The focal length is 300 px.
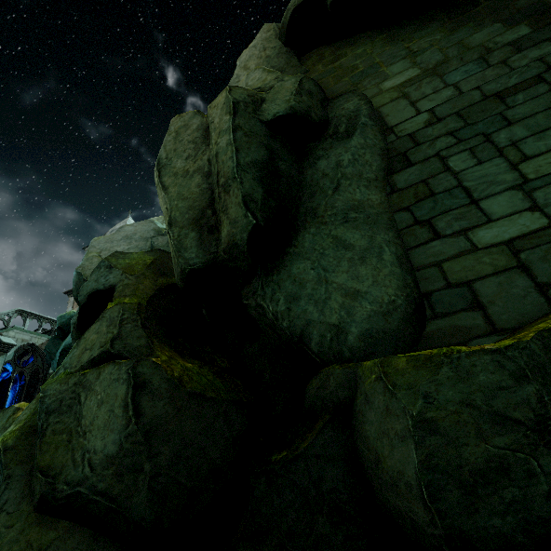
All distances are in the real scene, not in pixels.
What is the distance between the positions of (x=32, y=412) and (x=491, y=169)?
9.41 m

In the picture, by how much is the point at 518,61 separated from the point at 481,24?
5.79ft

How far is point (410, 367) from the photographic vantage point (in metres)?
3.10

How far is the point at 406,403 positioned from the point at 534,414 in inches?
37.7

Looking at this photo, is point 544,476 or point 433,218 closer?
point 544,476

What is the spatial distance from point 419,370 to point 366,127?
582 centimetres

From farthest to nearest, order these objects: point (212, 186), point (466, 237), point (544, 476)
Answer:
1. point (212, 186)
2. point (466, 237)
3. point (544, 476)

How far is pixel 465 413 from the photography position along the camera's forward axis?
259 cm

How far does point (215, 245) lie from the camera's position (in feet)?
19.9

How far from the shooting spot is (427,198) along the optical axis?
18.3 ft

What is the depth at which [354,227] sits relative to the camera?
224 inches

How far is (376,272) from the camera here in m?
5.13

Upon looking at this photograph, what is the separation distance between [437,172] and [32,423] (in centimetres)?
873

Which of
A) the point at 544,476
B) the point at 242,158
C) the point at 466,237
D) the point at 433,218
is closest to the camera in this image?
the point at 544,476

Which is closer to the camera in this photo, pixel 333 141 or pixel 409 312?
pixel 409 312

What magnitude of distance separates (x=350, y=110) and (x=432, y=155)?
8.33 feet

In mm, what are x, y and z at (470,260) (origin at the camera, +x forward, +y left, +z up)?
(4816, -3120, 252)

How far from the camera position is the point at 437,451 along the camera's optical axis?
98.9 inches

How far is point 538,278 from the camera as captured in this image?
4349mm

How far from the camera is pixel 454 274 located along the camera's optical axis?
15.8ft

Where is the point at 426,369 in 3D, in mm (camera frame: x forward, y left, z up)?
(2960, -1475, -912)

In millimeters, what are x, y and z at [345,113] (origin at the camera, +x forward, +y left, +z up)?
(7328, -1737, 4045)

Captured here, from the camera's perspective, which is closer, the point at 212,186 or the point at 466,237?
the point at 466,237
